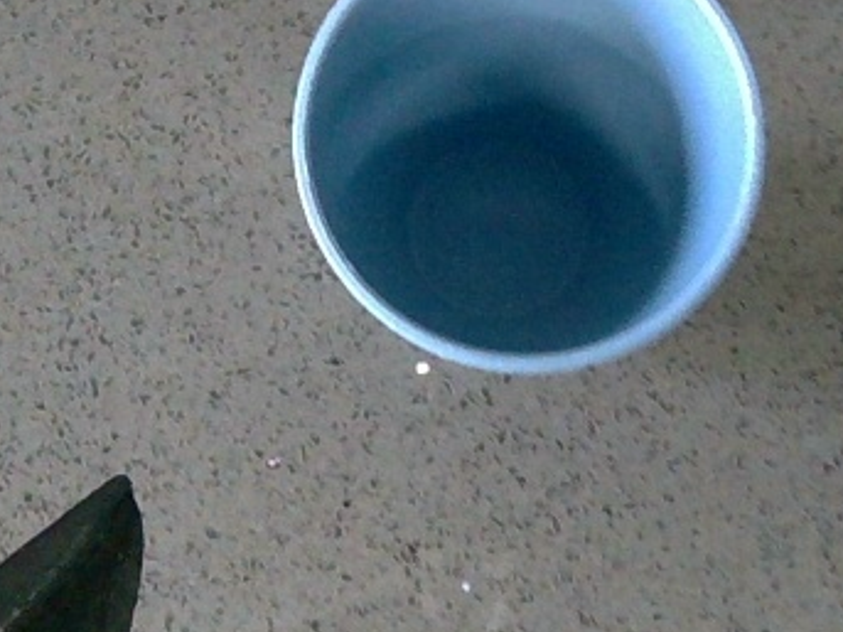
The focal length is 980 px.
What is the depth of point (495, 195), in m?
0.27
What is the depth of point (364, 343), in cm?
26.4
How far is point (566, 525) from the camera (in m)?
0.26
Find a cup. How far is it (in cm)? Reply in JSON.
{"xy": [463, 217], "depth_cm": 26.6}
